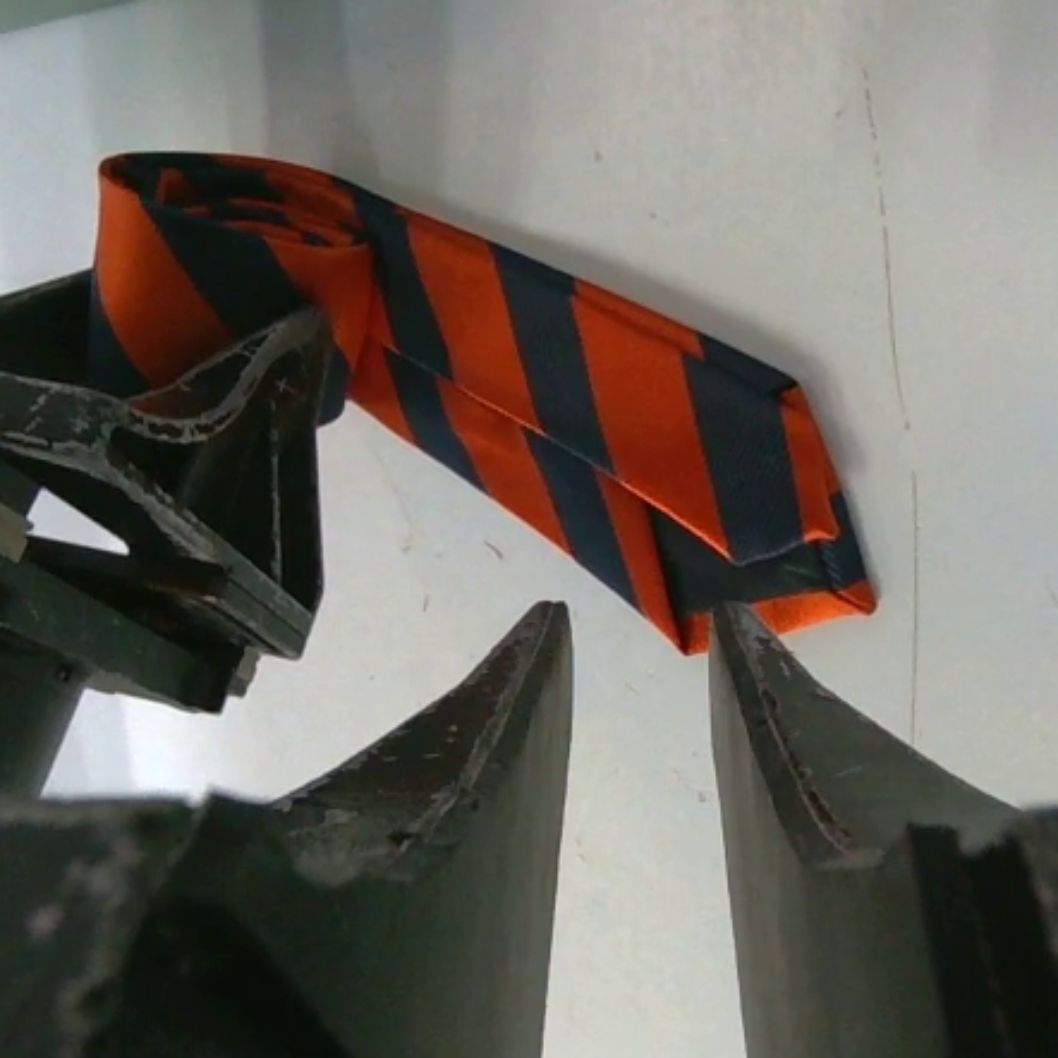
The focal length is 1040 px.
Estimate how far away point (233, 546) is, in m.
0.210
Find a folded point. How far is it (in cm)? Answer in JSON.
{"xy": [767, 558], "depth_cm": 21.8}
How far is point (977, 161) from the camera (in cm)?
18.0
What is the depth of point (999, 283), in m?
0.182
